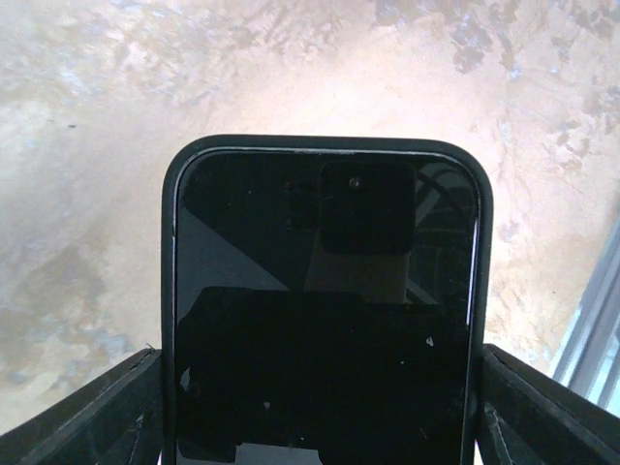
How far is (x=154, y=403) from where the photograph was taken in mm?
77

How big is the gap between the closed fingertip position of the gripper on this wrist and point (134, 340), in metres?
0.181

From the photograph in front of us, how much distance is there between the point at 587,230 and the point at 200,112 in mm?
347

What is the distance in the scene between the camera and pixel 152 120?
266mm

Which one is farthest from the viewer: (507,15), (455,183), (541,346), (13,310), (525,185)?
(507,15)

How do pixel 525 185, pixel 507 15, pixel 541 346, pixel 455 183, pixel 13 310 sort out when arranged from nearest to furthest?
pixel 455 183 < pixel 13 310 < pixel 541 346 < pixel 525 185 < pixel 507 15

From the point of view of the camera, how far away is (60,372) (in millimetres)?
221

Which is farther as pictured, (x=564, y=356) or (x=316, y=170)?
(x=564, y=356)

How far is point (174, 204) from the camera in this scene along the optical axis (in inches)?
3.45

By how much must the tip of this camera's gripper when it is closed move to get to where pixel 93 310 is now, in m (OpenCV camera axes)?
(-0.136, 0.014, 0.137)

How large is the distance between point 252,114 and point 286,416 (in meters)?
0.240

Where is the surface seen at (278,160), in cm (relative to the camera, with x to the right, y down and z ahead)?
(-0.7, -1.6, 8.5)

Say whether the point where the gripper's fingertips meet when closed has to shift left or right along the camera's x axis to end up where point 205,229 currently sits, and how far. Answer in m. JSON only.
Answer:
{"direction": "left", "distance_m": 0.026}

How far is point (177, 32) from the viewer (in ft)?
0.934

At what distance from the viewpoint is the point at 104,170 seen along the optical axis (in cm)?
25.1

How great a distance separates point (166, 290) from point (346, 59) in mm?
283

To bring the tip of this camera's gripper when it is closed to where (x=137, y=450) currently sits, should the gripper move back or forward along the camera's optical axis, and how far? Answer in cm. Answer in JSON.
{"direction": "back", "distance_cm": 2.0}

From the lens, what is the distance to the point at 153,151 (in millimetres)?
261

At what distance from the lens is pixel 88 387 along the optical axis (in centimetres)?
6.8

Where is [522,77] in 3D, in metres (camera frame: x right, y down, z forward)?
(0.202, -0.149, 0.359)

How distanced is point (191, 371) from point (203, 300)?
17mm

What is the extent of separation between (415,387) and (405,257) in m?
0.029

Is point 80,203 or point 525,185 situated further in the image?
point 525,185

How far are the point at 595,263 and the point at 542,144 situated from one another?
0.379 ft

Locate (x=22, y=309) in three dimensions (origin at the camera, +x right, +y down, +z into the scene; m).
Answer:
(-0.172, 0.045, 0.223)

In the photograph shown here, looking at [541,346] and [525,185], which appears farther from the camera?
[525,185]

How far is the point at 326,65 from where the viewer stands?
30.9 centimetres
